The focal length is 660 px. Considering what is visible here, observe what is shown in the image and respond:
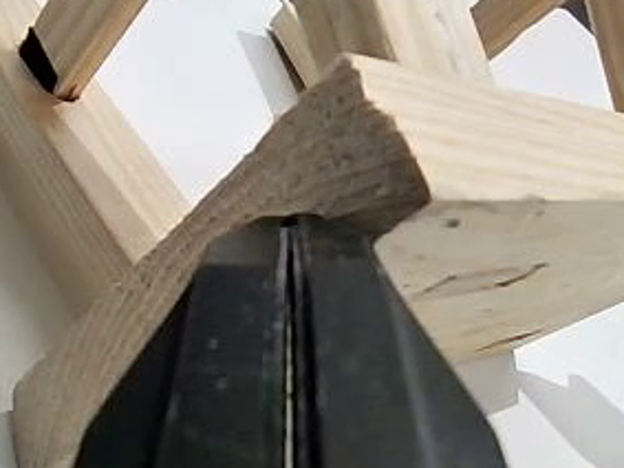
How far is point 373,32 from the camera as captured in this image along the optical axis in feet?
0.379

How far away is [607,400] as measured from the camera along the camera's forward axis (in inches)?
13.73

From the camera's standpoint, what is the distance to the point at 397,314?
0.235 feet

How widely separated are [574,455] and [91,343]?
24.2cm

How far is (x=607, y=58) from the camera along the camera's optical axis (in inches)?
8.70

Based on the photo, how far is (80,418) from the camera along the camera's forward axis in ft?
0.484

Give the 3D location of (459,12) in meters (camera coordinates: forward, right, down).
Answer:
(0.130, 0.029, -0.043)

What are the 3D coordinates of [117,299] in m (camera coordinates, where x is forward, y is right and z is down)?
(0.140, -0.041, 0.014)

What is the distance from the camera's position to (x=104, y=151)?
0.221 metres

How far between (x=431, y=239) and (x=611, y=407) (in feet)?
0.954

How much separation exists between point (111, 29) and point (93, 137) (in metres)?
0.039

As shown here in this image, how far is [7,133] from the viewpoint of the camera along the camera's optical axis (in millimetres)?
219

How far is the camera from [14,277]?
0.672 feet

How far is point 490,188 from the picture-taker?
9.6cm

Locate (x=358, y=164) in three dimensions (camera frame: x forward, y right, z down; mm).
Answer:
(94, 7, -10)
